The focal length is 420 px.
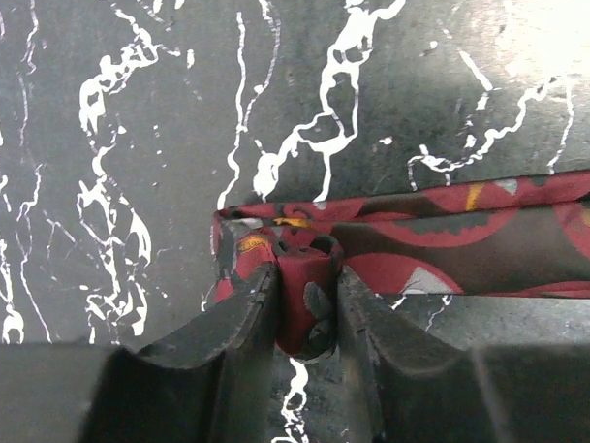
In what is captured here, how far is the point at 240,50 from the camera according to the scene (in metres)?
0.184

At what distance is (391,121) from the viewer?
0.167m

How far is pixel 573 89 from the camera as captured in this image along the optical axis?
141 millimetres

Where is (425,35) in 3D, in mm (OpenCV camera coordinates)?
(49, -69, 154)

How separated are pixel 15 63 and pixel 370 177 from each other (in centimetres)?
20.9

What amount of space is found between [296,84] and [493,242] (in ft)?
0.333

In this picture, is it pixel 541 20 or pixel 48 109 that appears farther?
pixel 48 109

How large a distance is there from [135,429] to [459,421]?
2.9 cm

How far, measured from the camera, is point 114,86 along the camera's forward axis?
0.705ft

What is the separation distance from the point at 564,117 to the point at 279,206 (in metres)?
0.116

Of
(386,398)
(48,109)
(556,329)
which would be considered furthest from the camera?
(48,109)

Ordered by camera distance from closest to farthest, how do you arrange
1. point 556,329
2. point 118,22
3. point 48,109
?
point 556,329
point 118,22
point 48,109

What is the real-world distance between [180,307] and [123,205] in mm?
66

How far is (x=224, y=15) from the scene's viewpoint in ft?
0.597

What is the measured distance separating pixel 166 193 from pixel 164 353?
159 mm

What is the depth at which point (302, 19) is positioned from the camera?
17.0cm

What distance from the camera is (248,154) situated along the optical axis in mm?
196

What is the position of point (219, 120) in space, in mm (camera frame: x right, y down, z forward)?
(-35, -47, 197)

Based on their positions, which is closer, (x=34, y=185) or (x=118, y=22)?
(x=118, y=22)

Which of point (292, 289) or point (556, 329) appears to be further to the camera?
point (556, 329)

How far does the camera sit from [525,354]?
0.033m

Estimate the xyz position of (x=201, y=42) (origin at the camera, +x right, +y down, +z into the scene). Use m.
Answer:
(-0.042, -0.081, 0.190)

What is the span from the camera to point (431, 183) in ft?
0.551
